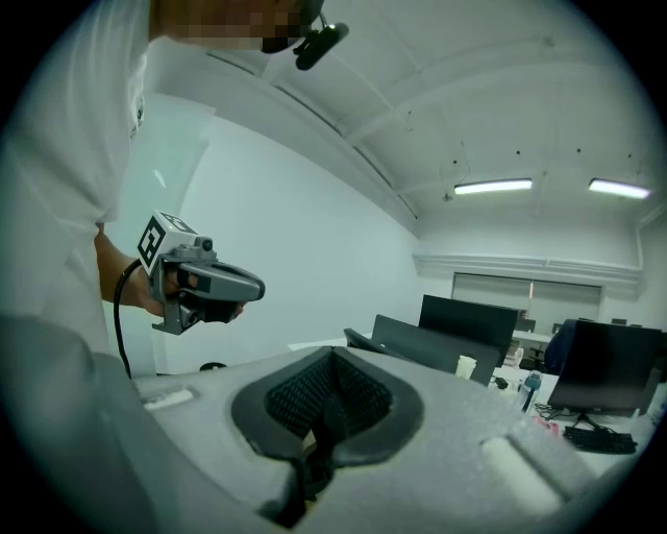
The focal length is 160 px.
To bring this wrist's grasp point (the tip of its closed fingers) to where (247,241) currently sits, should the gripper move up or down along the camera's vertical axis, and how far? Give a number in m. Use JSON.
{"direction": "up", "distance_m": 0.308}

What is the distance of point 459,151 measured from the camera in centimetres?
193.0

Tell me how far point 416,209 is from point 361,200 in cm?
250.7

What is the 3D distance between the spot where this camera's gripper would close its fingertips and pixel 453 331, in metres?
1.225

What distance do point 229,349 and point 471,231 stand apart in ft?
16.260

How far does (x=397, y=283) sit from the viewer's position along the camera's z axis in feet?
10.780

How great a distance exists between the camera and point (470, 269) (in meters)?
3.117

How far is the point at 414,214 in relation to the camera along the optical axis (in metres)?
4.105

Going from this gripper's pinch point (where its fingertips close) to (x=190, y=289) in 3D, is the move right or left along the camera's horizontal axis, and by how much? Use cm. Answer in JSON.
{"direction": "left", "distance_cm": 17.6}

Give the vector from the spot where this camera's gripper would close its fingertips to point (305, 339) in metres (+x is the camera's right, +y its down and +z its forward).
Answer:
(-0.345, 0.874, 1.782)

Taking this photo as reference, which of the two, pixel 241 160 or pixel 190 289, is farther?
pixel 241 160

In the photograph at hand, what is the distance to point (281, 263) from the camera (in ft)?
5.539

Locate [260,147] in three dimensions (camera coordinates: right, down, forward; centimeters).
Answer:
(-83.3, -135.7, 143.8)

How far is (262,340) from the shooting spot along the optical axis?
1539mm

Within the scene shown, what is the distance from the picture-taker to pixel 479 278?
2.976 m

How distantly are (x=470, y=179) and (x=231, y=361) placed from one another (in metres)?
4.821

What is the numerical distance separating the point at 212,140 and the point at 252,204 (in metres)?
0.840

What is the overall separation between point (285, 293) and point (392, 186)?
328.9 cm

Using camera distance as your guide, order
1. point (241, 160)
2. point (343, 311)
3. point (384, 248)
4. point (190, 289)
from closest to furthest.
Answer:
point (190, 289), point (241, 160), point (343, 311), point (384, 248)

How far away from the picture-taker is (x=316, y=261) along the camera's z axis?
1.973 metres

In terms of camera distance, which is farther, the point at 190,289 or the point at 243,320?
the point at 243,320

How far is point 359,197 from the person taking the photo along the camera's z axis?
8.059 feet

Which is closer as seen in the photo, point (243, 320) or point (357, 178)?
point (243, 320)

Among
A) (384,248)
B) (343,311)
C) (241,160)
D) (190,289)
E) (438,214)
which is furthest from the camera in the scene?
(438,214)

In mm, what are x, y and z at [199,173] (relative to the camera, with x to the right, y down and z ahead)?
(-1262, -881, 1083)

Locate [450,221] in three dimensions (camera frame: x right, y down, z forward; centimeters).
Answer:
(303.0, -117.2, 343.0)

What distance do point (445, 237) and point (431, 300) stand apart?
346.3 cm
